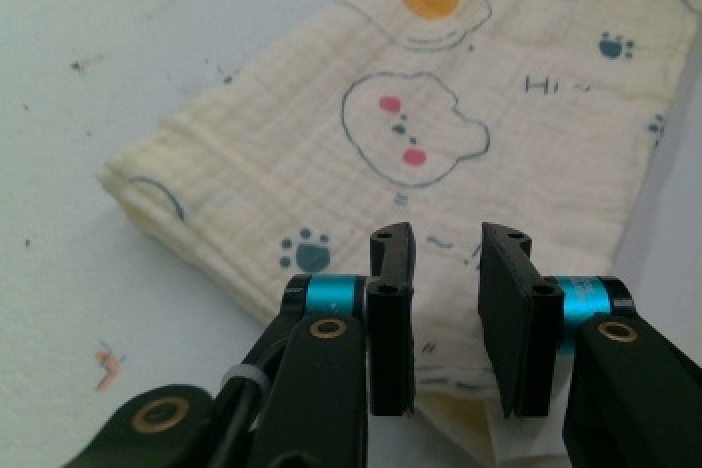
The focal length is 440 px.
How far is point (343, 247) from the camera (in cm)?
13.2
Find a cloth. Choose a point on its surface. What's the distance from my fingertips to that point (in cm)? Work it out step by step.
Where the fingertips would meet: at (441, 268), depth ≈ 11.4 cm
Cloth: at (443, 115), depth ≈ 16.8 cm
Ahead = object depth - fingertip depth = 16.8 - 11.4 = 5.4 cm
Right of the fingertips ≈ 0.5 cm
Down from the fingertips ≈ -5.6 cm
Total distance = √(ahead² + right² + down²) = √(5.4² + 0.5² + (-5.6)²) = 7.8 cm
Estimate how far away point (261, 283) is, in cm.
12.1
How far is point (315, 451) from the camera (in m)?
0.049
